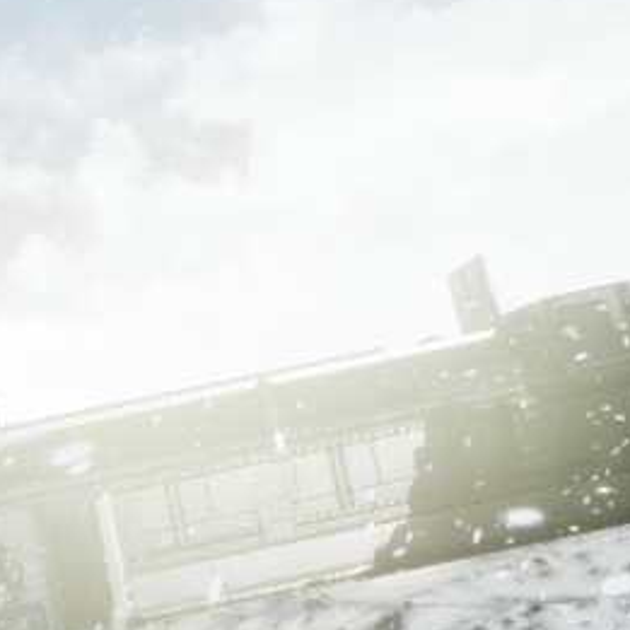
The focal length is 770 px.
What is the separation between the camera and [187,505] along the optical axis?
16.3m

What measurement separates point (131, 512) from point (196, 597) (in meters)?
2.22

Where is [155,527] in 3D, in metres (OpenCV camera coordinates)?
(-3.48, 4.60, 16.14)

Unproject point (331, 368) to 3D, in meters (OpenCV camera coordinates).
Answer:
(0.29, 1.47, 20.13)

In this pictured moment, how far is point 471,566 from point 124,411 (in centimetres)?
908

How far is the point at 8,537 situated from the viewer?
15298 mm

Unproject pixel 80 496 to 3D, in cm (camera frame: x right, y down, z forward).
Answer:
(-515, 401, 1622)

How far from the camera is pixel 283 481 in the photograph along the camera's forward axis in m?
16.6

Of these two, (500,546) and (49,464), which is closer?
(500,546)

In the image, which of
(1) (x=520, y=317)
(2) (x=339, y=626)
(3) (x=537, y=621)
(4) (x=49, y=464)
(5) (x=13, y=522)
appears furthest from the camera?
(4) (x=49, y=464)

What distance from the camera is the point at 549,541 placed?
16.9 m

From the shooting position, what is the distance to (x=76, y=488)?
648 inches

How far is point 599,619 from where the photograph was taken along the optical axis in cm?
1204

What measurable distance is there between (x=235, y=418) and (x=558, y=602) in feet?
25.2

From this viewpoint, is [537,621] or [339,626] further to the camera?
[339,626]

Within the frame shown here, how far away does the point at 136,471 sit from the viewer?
16.7 m

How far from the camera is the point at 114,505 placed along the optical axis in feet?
53.4

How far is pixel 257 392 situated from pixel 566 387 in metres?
7.14

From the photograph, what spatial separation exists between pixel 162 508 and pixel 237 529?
1.66m

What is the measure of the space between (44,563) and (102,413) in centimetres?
456

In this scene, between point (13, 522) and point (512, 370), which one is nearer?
point (13, 522)

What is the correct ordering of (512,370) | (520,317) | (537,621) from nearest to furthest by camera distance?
1. (537,621)
2. (512,370)
3. (520,317)

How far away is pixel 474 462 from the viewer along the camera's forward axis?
17.0 meters
